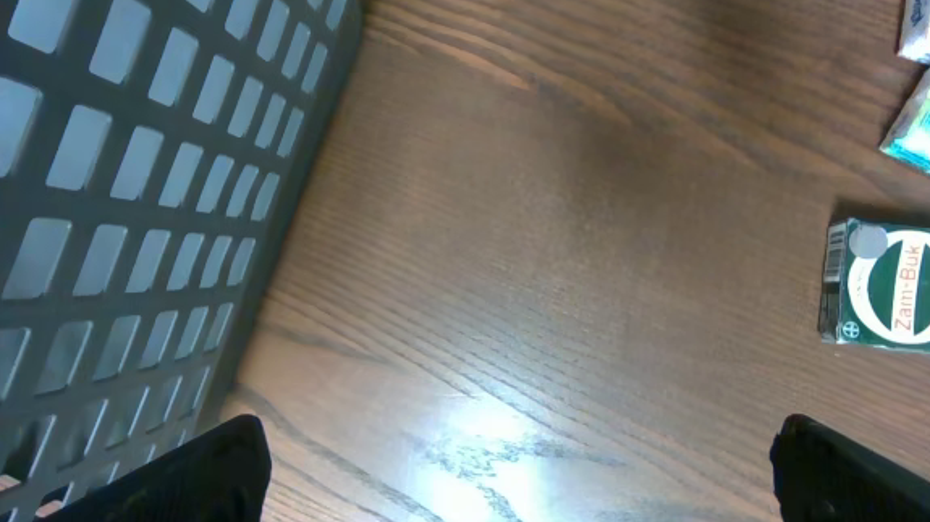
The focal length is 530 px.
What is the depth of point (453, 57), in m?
0.318
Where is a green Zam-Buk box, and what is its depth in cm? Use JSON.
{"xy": [901, 270], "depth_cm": 25.6}
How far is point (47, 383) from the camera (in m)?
0.175
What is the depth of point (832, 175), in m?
0.286
